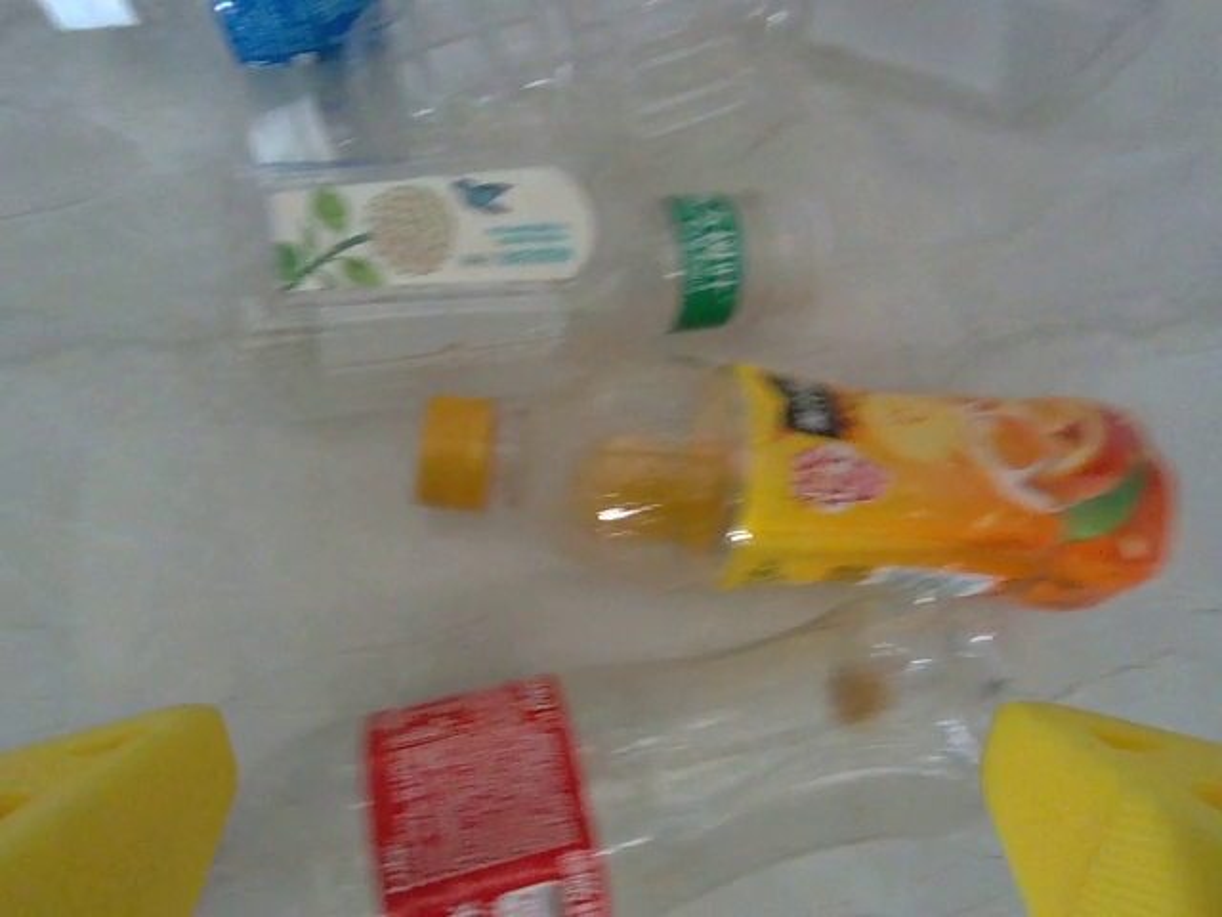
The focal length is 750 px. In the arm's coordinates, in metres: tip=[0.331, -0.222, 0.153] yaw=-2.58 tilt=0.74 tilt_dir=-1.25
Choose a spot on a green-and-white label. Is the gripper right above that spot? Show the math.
Green-and-white label: pixel (421, 239)
Going straight down, the gripper lands at: (531, 709)
Offset right in the picture ≈ -0.030 m
Offset up in the picture ≈ 0.109 m
Picture right, in the arm's axes = (cos(yaw), sin(yaw)) = (cos(-2.58), sin(-2.58)) = (-0.846, -0.533)
Picture up, in the arm's axes = (-sin(yaw), cos(yaw)) = (0.533, -0.846)
Move = offset right × picture right + offset up × picture up = -0.030 × (-0.846, -0.533) + 0.109 × (0.533, -0.846) = (0.083, -0.076) m
Target = tip + move = (0.331, -0.222) + (0.083, -0.076) = (0.414, -0.298) m
Length of the move = √(0.083² + (-0.076)²) = 0.113 m
Lined up (within 0.02 m)? 0.113 ≥ 0.02, so no
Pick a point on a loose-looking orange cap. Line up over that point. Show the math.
Loose-looking orange cap: pixel (457, 451)
Going straight down, the gripper lands at: (531, 709)
Offset right in the picture ≈ -0.018 m
Offset up in the picture ≈ 0.061 m
Picture right, in the arm's axes = (cos(yaw), sin(yaw)) = (cos(-2.58), sin(-2.58)) = (-0.846, -0.533)
Picture up, in the arm's axes = (-sin(yaw), cos(yaw)) = (0.533, -0.846)
Move = offset right × picture right + offset up × picture up = -0.018 × (-0.846, -0.533) + 0.061 × (0.533, -0.846) = (0.048, -0.042) m
Target = tip + move = (0.331, -0.222) + (0.048, -0.042) = (0.379, -0.264) m
Length of the move = √(0.048² + (-0.042)²) = 0.064 m
Lined up to begin with (within 0.02 m)? 0.064 ≥ 0.02, so no
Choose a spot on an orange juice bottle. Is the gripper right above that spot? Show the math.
Orange juice bottle: pixel (917, 488)
Going straight down, the gripper lands at: (531, 709)
Offset right in the picture ≈ 0.096 m
Offset up in the picture ≈ 0.052 m
Picture right, in the arm's axes = (cos(yaw), sin(yaw)) = (cos(-2.58), sin(-2.58)) = (-0.846, -0.533)
Picture up, in the arm's axes = (-sin(yaw), cos(yaw)) = (0.533, -0.846)
Move = offset right × picture right + offset up × picture up = 0.096 × (-0.846, -0.533) + 0.052 × (0.533, -0.846) = (-0.053, -0.095) m
Target = tip + move = (0.331, -0.222) + (-0.053, -0.095) = (0.278, -0.317) m
Length of the move = √((-0.053)² + (-0.095)²) = 0.109 m
Lined up (within 0.02 m)? 0.109 ≥ 0.02, so no
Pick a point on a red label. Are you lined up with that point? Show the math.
Red label: pixel (476, 793)
Going straight down, the gripper lands at: (531, 709)
Offset right in the picture ≈ -0.013 m
Offset up in the picture ≈ -0.017 m
Picture right, in the arm's axes = (cos(yaw), sin(yaw)) = (cos(-2.58), sin(-2.58)) = (-0.846, -0.533)
Picture up, in the arm's axes = (-sin(yaw), cos(yaw)) = (0.533, -0.846)
Move = offset right × picture right + offset up × picture up = -0.013 × (-0.846, -0.533) + (-0.017) × (0.533, -0.846) = (0.002, 0.021) m
Target = tip + move = (0.331, -0.222) + (0.002, 0.021) = (0.333, -0.201) m
Length of the move = √(0.002² + 0.021²) = 0.021 m
Lined up (within 0.02 m)? 0.021 ≥ 0.02, so no
